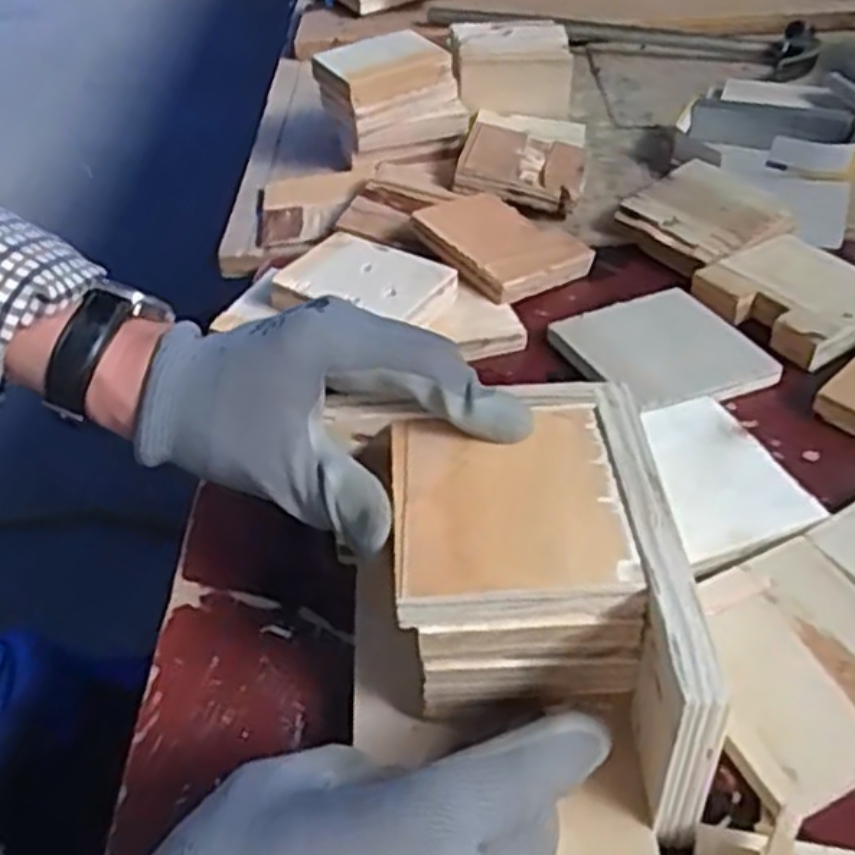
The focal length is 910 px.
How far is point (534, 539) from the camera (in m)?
0.32
